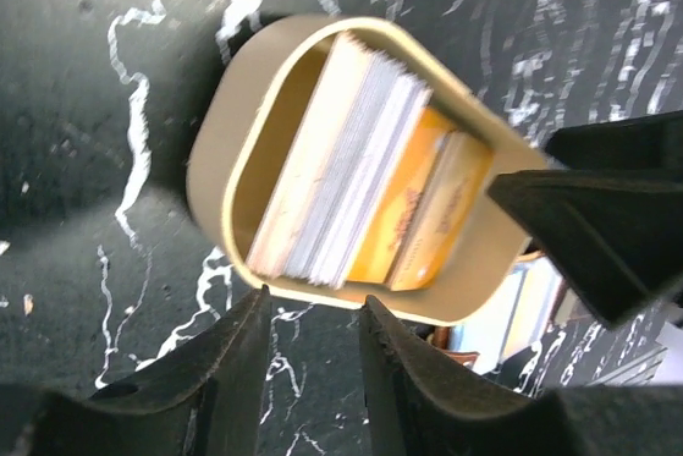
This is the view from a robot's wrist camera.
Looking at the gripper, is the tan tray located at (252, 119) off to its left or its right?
left

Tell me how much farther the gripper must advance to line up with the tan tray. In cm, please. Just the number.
3.8

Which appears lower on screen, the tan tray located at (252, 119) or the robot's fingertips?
the robot's fingertips

